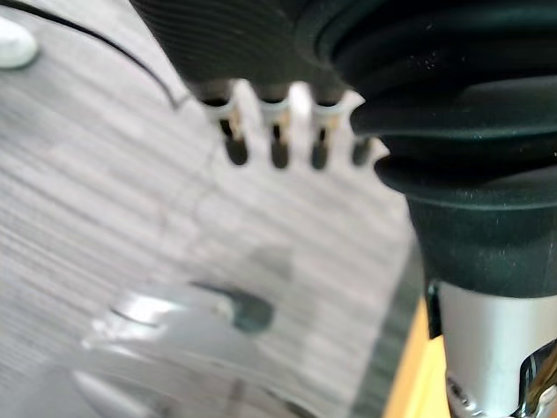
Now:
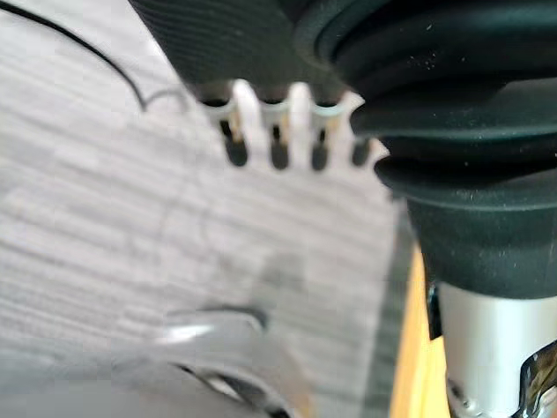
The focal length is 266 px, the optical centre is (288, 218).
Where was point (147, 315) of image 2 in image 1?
[166, 284]
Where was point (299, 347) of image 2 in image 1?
[299, 340]
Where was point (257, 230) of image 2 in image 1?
[278, 224]
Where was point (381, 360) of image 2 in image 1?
[372, 367]
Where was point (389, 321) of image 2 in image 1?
[390, 330]
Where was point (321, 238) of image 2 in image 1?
[336, 242]
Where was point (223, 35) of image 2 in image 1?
on the gripper
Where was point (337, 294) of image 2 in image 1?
[342, 298]
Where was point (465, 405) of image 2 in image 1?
on the gripper
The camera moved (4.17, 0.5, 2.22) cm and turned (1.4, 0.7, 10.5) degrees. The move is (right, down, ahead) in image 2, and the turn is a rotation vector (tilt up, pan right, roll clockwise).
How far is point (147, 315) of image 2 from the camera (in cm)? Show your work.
In image 1: (166, 284)
Lens distortion: small
Corrected for the turn = (166, 284) rotated by (-1.4, -0.7, -10.5) degrees = (176, 313)
Disparity in x = 176 - 147 = 29 px
Pixels from centre = 176 - 288 = -112 px
Depth = (focal length × move right - pixels from centre × move ahead) / disparity = (266 × 4.17 - (-112) × 2.22) / 29 = (1109.22 - (-248.64)) / 29 = 1357.86 / 29 = 46.8 cm
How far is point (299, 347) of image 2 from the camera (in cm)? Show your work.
In image 1: (299, 340)
Lens distortion: small
Corrected for the turn = (299, 340) rotated by (-1.4, -0.7, -10.5) degrees = (319, 344)
Disparity in x = 319 - 299 = 20 px
Pixels from centre = 319 - 288 = 31 px
Depth = (focal length × move right - pixels from centre × move ahead) / disparity = (266 × 4.17 - 31 × 2.22) / 20 = (1109.22 - 68.82) / 20 = 1040.4 / 20 = 52.0 cm
